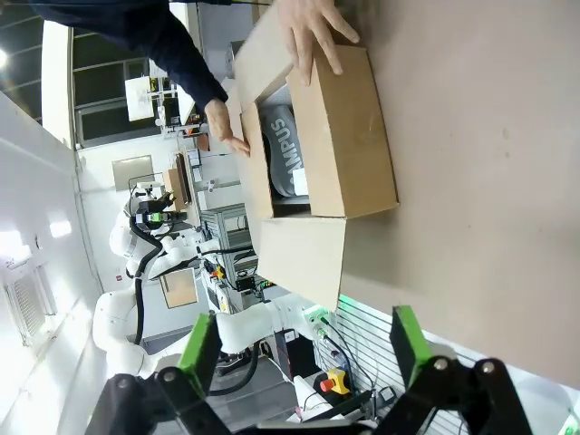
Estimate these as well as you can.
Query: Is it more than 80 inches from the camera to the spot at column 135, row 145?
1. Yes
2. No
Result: 1
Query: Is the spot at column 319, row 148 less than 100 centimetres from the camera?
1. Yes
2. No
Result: 1
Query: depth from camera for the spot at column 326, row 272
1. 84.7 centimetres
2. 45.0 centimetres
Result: 2
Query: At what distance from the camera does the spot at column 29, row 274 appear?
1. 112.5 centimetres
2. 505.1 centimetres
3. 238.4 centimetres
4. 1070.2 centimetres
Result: 3
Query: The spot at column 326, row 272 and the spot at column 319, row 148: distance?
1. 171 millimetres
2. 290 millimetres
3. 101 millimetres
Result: 1
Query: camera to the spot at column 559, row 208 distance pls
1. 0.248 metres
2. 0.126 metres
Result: 1
